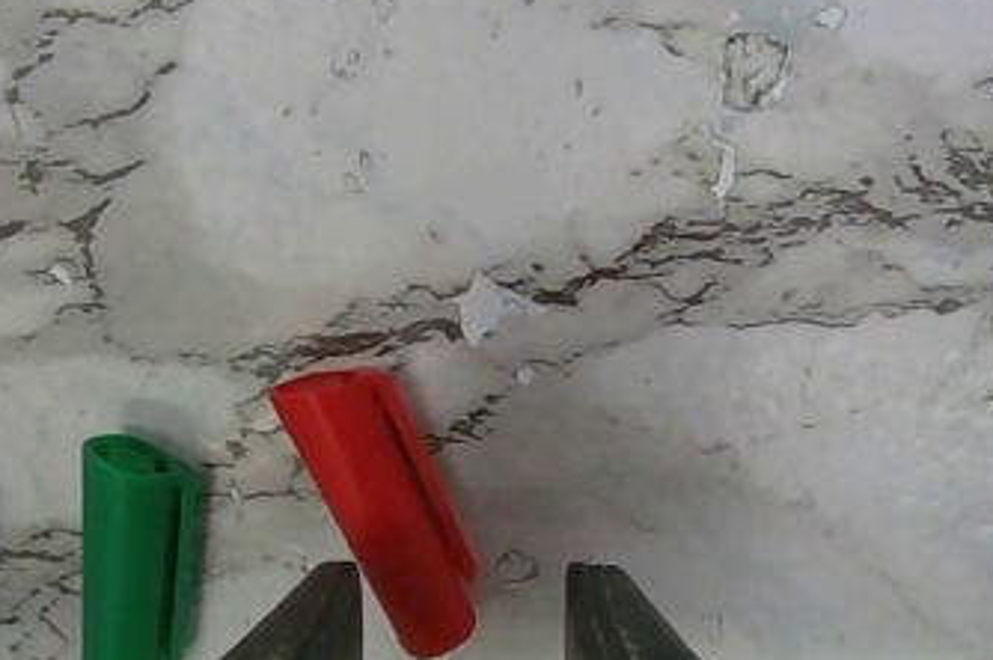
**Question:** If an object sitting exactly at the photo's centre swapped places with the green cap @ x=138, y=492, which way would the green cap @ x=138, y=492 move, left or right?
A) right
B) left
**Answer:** A) right

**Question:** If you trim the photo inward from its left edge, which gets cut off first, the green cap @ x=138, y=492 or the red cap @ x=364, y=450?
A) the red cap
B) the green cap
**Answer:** B) the green cap

